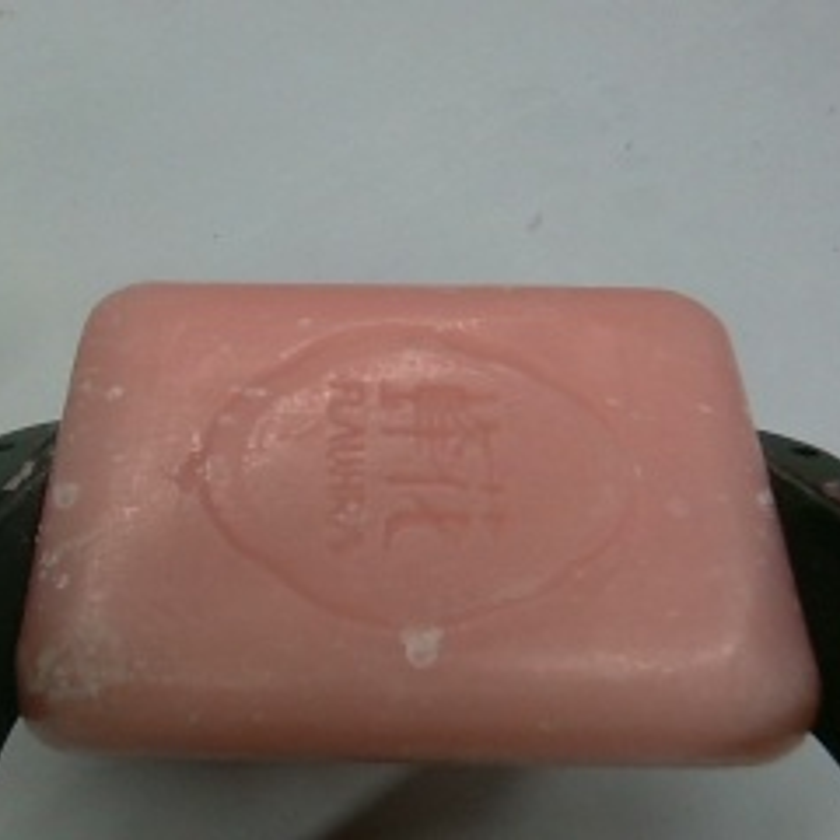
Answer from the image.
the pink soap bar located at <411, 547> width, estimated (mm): 48
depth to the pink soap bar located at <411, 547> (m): 0.071
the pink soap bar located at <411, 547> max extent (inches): 2.8
